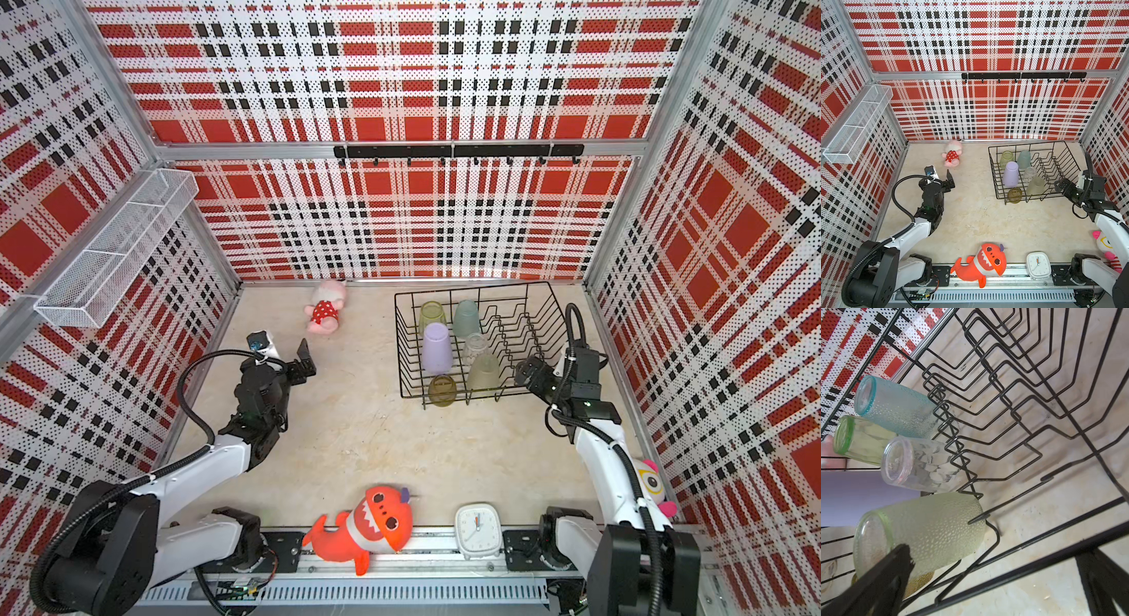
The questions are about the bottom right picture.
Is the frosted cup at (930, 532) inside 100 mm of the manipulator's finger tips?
yes
